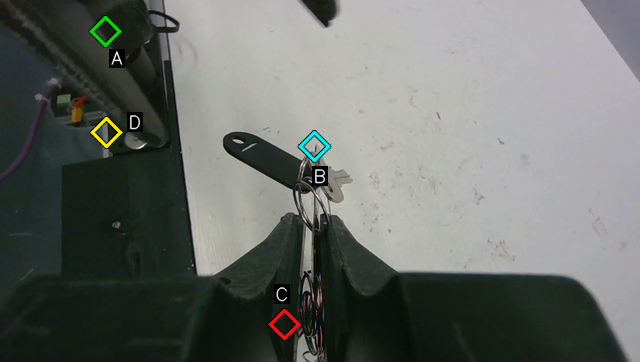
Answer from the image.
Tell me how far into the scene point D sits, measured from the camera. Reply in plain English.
I'd say 40.2 cm.
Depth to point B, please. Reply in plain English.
42.3 cm, roughly.
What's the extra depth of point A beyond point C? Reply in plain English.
Around 22.7 cm, I think.
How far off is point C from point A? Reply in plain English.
About 34.6 cm apart.
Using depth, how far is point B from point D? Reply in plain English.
My estimate is 25.8 cm.
